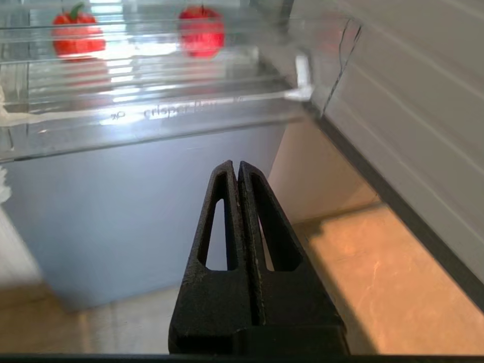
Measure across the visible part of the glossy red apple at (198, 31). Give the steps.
Physical size: about 6.9 cm
Edges: (181, 32), (223, 30)
Size in the image = sqrt((223 - 181)^2 + (32 - 30)^2) = 42 px
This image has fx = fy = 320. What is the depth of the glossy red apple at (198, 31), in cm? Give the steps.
Distance from the camera = focal length * physical size / size in the image = 320 * 6.9 / 42 = 52.6 cm
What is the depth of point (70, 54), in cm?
47.6
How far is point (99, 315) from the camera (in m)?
1.04
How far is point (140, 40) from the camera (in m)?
0.49
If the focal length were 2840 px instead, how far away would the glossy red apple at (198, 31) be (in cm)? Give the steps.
Distance from the camera = focal length * physical size / size in the image = 2840 * 6.9 / 42 = 466.6 cm
